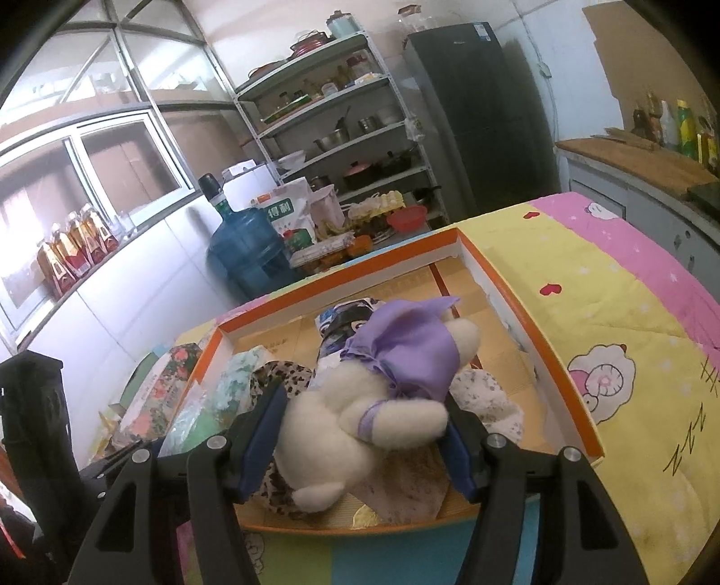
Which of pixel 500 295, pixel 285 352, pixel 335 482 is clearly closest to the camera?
pixel 335 482

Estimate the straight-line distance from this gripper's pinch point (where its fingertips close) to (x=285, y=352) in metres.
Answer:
0.154

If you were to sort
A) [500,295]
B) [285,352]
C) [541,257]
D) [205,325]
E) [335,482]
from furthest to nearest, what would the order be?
[205,325] > [285,352] > [541,257] > [500,295] > [335,482]

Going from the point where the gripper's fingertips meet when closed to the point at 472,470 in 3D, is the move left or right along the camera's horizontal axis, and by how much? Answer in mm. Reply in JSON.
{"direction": "right", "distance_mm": 32}

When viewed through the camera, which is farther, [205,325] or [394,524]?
[205,325]

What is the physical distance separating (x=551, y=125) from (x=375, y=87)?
1.250 metres

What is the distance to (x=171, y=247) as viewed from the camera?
79.0 cm

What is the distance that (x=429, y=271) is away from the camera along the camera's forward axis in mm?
260

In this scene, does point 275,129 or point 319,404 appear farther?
point 275,129

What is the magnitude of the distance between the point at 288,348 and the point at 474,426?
8.46 inches

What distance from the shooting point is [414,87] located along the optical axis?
57.61 inches

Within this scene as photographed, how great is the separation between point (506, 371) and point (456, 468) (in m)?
0.094

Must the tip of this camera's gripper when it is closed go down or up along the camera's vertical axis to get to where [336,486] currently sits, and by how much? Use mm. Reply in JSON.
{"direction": "down", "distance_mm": 25}

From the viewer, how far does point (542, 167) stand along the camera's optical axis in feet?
4.461

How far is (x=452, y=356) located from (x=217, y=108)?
7.415ft

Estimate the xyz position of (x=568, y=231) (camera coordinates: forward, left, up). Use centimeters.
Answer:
(21.5, -21.9, 8.7)

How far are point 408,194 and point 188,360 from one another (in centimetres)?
145.1

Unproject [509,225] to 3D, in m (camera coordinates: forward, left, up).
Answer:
(0.271, -0.174, 0.103)

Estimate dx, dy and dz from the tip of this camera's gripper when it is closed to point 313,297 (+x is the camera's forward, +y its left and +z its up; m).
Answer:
(0.163, 0.048, 0.055)

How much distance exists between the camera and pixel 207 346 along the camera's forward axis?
0.289m

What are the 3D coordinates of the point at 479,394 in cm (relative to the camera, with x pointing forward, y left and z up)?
(11.9, -5.8, -3.8)

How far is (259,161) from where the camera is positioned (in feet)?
5.534

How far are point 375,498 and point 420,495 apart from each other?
0.066ft

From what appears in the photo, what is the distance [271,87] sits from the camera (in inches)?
57.55

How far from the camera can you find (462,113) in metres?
1.223

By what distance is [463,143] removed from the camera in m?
1.345

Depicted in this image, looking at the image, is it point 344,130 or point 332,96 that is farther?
point 344,130
